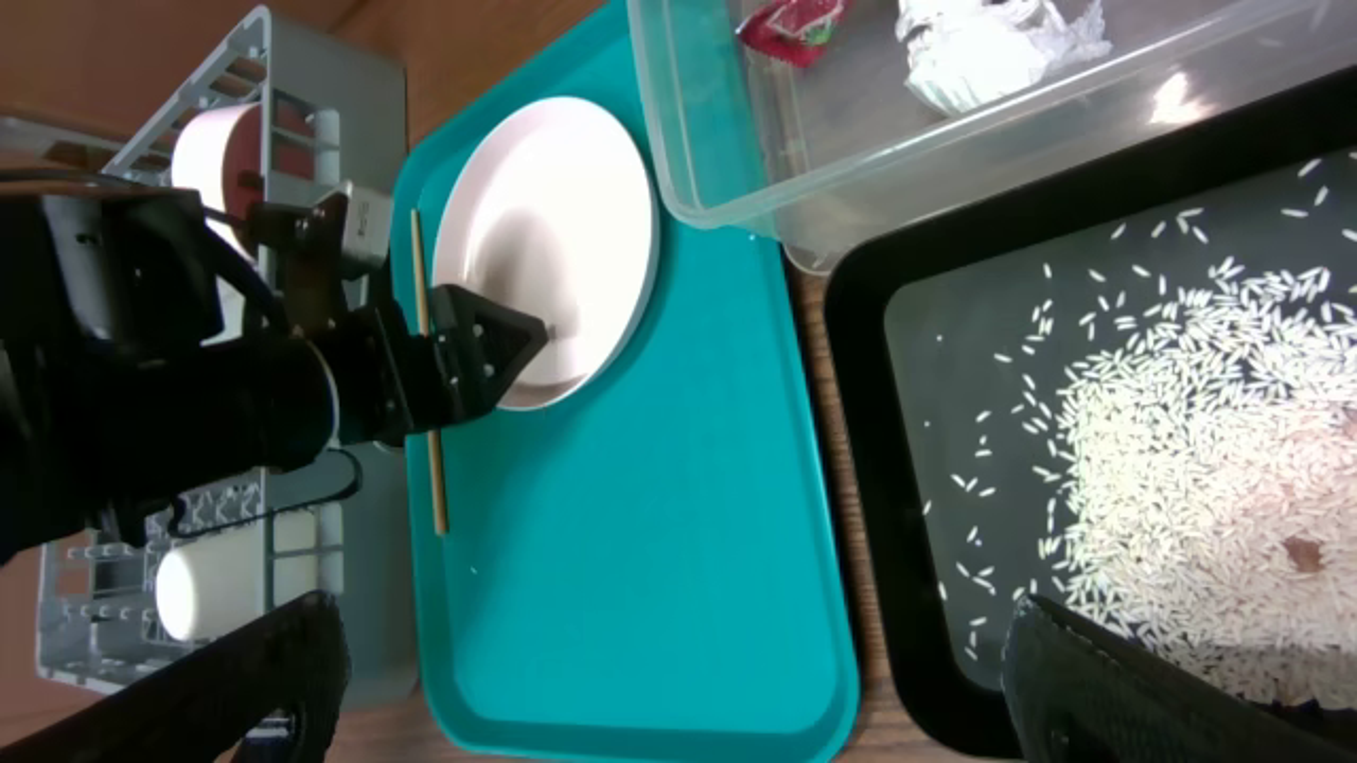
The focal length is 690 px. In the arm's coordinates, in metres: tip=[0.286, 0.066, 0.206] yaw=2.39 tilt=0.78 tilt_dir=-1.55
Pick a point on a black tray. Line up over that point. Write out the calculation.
Black tray: at (1298, 126)
Where the gripper would land: (983, 515)
Error right in the image ≈ 0.096 m
Error up in the image ≈ 0.121 m
Image right, in the arm's axes = (cos(yaw), sin(yaw)) = (cos(2.39), sin(2.39)) = (-0.731, 0.683)
Image up, in the arm's axes = (-sin(yaw), cos(yaw)) = (-0.683, -0.731)
Move = error right × image right + error up × image up = 0.096 × (-0.731, 0.683) + 0.121 × (-0.683, -0.731) = (-0.153, -0.023) m
Goal = tip + move = (0.286, 0.066) + (-0.153, -0.023) = (0.133, 0.043) m
Distance to move = √((-0.153)² + (-0.023)²) = 0.155 m
Lined up before the move (within 0.02 m)? 0.155 ≥ 0.02, so no
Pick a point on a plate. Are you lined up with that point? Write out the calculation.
Plate: at (548, 240)
Where the gripper would land: (983, 515)
Error right in the image ≈ -0.244 m
Error up in the image ≈ 0.151 m
Image right, in the arm's axes = (cos(yaw), sin(yaw)) = (cos(2.39), sin(2.39)) = (-0.731, 0.683)
Image up, in the arm's axes = (-sin(yaw), cos(yaw)) = (-0.683, -0.731)
Move = error right × image right + error up × image up = -0.244 × (-0.731, 0.683) + 0.151 × (-0.683, -0.731) = (0.075, -0.277) m
Goal = tip + move = (0.286, 0.066) + (0.075, -0.277) = (0.361, -0.211) m
Distance to move = √(0.075² + (-0.277)²) = 0.287 m
Lined up (within 0.02 m)? 0.287 ≥ 0.02, so no
